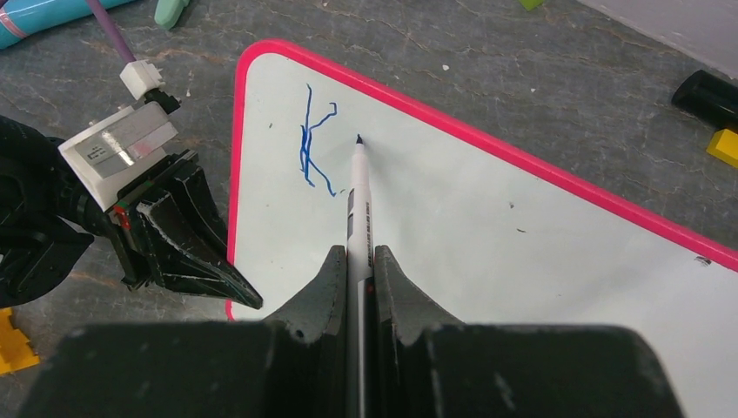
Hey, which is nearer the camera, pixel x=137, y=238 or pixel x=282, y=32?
Pixel x=137, y=238 is the nearer one.
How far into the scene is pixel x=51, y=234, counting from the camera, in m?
About 0.280 m from the camera.
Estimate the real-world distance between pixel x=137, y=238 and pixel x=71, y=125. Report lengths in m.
Approximately 0.260 m.
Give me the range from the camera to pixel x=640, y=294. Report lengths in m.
I'd say 0.172 m.
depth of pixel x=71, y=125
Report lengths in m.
Estimated at 0.415 m.
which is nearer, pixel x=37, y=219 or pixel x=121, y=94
pixel x=37, y=219
